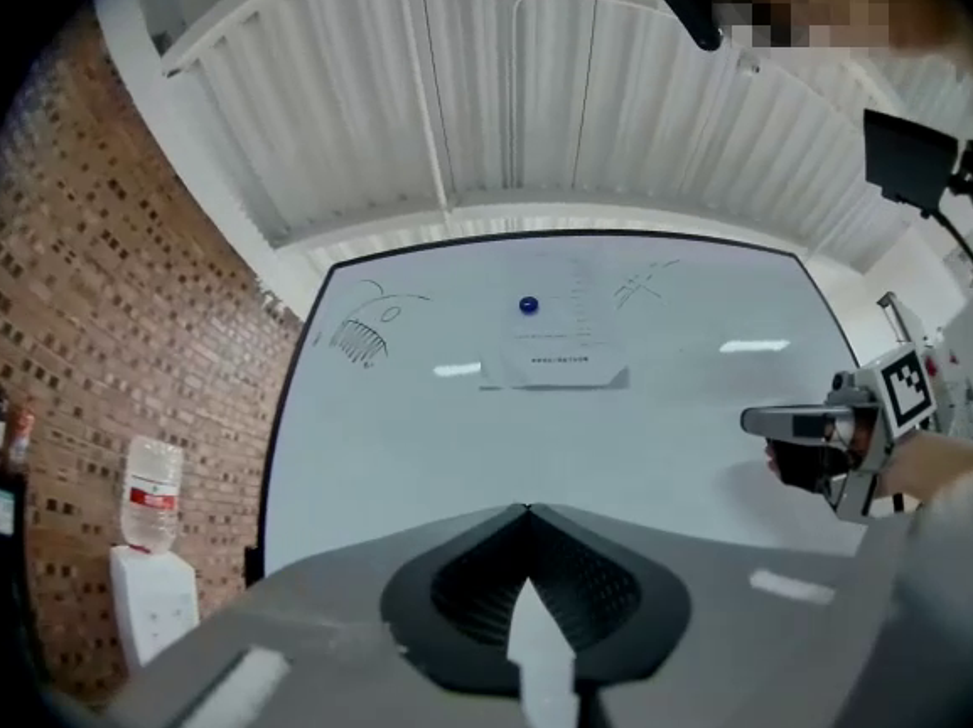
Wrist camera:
### Determine the physical width of the paper at pixel column 553, row 314. Roughly is fine.
approx. 7 inches

### In this picture, how far from the camera is the paper at pixel column 553, row 314? Roughly is fine.
approx. 15 inches

